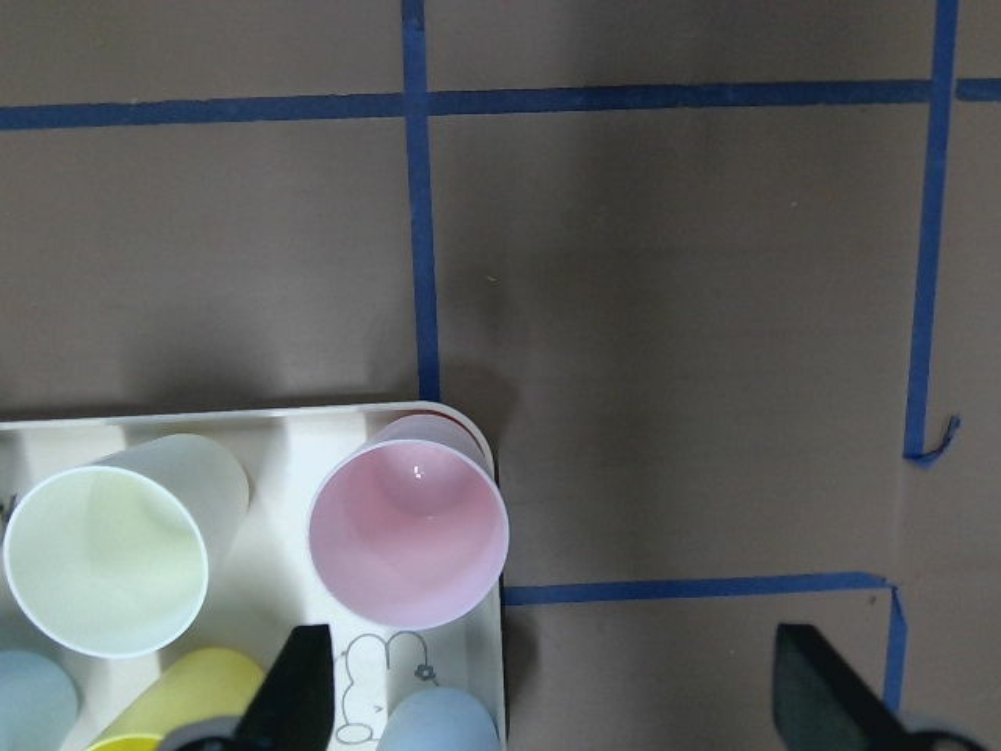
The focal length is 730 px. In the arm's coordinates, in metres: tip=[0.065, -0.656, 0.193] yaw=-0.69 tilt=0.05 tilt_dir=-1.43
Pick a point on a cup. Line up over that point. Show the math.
Cup: pixel (116, 540)
Where the gripper would land: (518, 438)
Gap right in the picture ≈ -0.182 m
Gap up in the picture ≈ -0.034 m
Picture right, in the arm's axes = (cos(yaw), sin(yaw)) = (cos(-0.69), sin(-0.69)) = (0.771, -0.637)
Picture up, in the arm's axes = (-sin(yaw), cos(yaw)) = (0.637, 0.771)
Move = gap right · picture right + gap up · picture up = -0.182 · (0.771, -0.637) + (-0.034) · (0.637, 0.771) = (-0.162, 0.090) m
Goal = tip + move = (0.065, -0.656) + (-0.162, 0.090) = (-0.097, -0.566) m
Length of the move = √((-0.162)² + 0.090²) = 0.185 m
Lined up already (within 0.02 m)? 0.185 ≥ 0.02, so no
